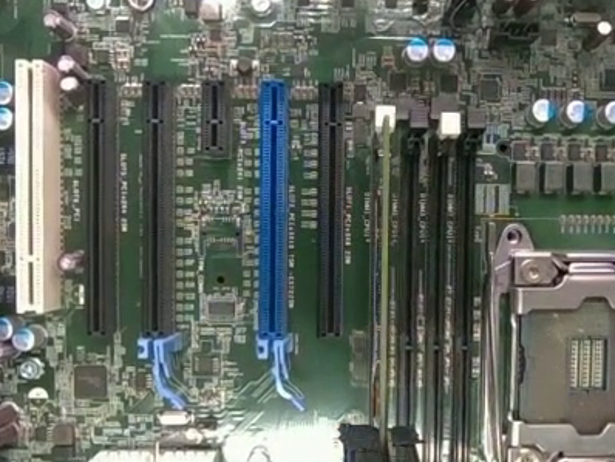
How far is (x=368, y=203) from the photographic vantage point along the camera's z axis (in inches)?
8.79

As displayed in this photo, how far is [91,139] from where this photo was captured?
0.22 metres

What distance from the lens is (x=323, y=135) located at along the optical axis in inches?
8.49

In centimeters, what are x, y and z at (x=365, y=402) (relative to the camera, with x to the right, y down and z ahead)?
(2.2, 6.4, 22.2)

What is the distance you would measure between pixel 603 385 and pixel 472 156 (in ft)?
0.32

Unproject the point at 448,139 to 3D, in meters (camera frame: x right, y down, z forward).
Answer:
(0.049, -0.031, 0.208)

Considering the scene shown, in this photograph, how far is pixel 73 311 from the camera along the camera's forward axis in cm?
22.8

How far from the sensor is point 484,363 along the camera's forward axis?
218 millimetres

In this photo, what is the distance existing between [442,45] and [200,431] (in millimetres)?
165

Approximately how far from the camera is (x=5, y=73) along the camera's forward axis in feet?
0.75

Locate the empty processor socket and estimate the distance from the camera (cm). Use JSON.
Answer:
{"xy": [581, 349], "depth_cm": 21.6}

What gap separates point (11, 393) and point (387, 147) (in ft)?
0.54

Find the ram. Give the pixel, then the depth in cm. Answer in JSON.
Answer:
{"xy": [383, 264], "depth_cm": 22.1}

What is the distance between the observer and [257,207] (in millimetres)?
225

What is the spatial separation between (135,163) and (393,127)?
0.09m

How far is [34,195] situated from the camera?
21.3 centimetres
